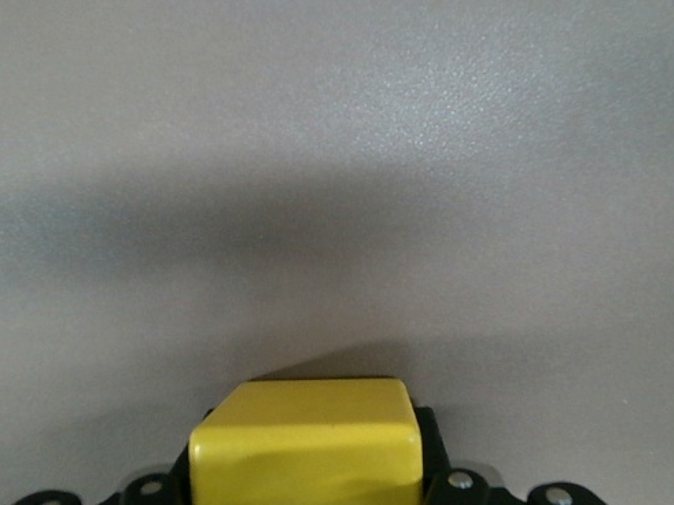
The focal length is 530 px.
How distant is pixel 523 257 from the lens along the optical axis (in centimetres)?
15.2

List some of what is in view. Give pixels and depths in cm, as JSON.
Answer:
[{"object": "block", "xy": [306, 478], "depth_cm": 11.4}]

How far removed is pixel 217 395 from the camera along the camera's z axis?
0.160 metres

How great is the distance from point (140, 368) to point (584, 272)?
0.133 meters

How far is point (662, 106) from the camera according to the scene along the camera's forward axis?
0.145 m

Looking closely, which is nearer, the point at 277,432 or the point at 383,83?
the point at 277,432

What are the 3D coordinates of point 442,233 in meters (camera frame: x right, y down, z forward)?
(0.030, -0.005, 0.151)

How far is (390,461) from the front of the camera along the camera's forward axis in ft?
0.371

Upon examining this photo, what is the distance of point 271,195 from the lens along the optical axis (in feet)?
0.494

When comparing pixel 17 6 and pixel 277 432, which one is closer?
pixel 277 432

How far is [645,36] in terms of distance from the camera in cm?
14.2

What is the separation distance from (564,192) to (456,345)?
5.4cm

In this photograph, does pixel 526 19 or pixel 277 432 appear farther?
pixel 526 19

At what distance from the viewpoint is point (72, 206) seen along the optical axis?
152 millimetres

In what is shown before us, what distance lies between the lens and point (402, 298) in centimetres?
15.4

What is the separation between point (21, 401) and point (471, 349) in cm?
13.4

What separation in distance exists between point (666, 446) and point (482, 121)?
0.115 metres

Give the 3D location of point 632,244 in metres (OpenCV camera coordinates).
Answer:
(0.086, -0.002, 0.151)
